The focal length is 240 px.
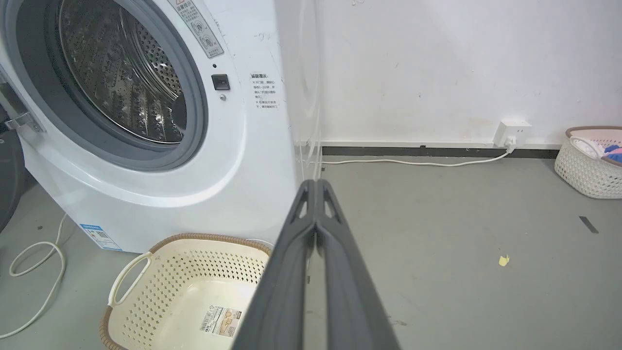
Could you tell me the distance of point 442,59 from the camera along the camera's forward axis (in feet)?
2.402

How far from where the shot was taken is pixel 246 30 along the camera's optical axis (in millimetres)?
275

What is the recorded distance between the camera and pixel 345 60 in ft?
2.511

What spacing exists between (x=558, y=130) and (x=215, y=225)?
117.4cm

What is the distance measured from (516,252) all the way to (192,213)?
809 mm

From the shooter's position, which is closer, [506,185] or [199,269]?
[199,269]

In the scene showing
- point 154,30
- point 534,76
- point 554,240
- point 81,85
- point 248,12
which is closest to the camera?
point 248,12

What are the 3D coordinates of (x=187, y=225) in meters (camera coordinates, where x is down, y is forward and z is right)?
(0.120, 0.524, -0.271)

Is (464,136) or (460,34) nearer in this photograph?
(460,34)

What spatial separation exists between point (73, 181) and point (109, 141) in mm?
122

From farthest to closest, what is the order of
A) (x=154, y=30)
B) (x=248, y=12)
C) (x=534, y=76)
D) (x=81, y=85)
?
(x=534, y=76)
(x=81, y=85)
(x=154, y=30)
(x=248, y=12)

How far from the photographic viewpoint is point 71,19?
438 millimetres

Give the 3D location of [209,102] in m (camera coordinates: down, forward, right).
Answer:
(-0.104, 0.359, -0.152)

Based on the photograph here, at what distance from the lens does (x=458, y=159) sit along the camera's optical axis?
90.2 cm

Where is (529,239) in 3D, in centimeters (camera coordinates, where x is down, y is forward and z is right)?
(19.0, 63.1, 60.7)

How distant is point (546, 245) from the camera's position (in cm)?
61.2

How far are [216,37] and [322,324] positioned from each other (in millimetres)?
554

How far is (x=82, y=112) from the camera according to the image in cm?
46.5

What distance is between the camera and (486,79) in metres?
0.753

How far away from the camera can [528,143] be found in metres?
0.849

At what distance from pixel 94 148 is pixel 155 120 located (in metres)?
0.207

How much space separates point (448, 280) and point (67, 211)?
3.115 feet

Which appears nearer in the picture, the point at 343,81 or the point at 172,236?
the point at 172,236
